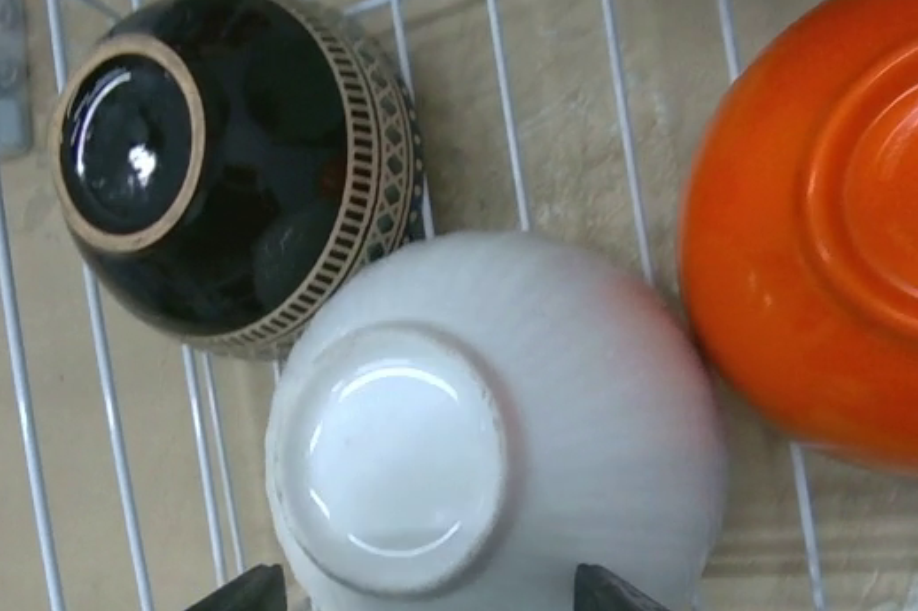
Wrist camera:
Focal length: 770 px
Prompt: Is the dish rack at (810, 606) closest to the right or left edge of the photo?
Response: right

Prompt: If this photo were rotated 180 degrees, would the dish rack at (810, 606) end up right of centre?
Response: no

